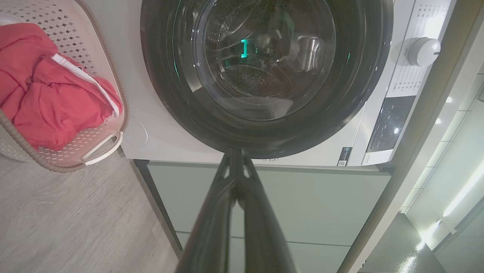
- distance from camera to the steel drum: 471 millimeters.
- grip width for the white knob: 62 millimeters.
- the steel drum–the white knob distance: 379 millimeters.
